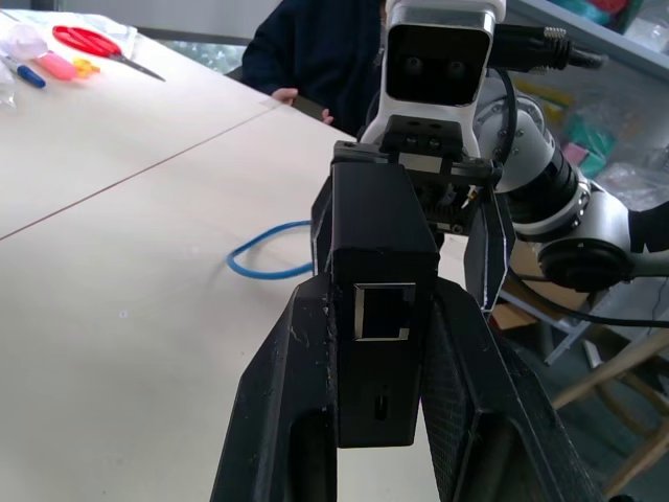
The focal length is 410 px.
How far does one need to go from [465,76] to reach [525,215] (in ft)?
0.566

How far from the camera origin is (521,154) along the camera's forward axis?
268 mm

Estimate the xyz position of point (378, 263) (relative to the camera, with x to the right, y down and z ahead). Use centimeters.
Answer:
(0.8, 0.2, 7.9)

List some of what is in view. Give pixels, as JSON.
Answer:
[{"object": "cable", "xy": [268, 274]}]

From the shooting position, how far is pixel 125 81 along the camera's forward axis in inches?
21.87

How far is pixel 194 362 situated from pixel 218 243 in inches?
5.06

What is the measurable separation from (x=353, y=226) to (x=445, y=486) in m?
0.051

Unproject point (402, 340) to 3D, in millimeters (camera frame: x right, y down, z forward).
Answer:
(14, 18, 85)

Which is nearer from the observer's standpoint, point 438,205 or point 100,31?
point 438,205

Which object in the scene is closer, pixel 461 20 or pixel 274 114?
pixel 461 20

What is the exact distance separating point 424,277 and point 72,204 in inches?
13.43

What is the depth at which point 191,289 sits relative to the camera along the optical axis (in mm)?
306

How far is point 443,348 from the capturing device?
0.071 meters

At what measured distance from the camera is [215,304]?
304mm

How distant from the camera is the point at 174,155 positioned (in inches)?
17.64

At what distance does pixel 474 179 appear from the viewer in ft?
0.527

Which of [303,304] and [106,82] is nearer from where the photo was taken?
[303,304]

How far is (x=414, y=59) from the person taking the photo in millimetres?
156
